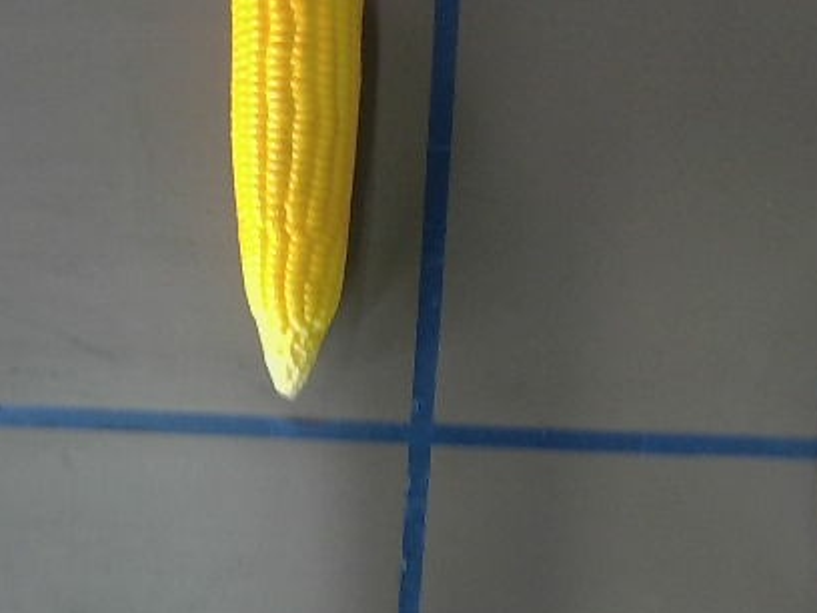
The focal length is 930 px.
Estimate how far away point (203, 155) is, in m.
0.38
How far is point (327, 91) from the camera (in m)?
0.33
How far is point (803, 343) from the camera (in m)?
0.39
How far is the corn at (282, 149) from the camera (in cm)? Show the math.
True size ≈ 4.5 cm
Edge pixels: (234, 149), (354, 151)
Size in pixels = √((354 - 234)² + (151 - 149)²) = 120 px
Depth = focal length × true size / size in pixels = 930 × 4.5 / 120 = 34.9 cm
